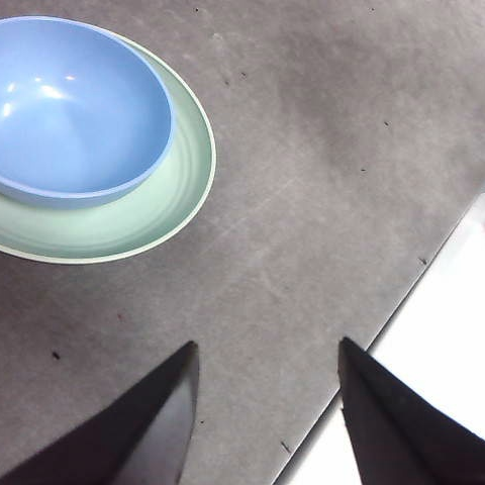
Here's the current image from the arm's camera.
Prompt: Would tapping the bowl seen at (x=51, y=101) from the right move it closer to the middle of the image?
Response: no

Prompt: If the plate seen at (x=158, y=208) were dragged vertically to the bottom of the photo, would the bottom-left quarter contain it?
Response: yes

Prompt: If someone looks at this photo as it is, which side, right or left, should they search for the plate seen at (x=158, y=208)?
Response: left

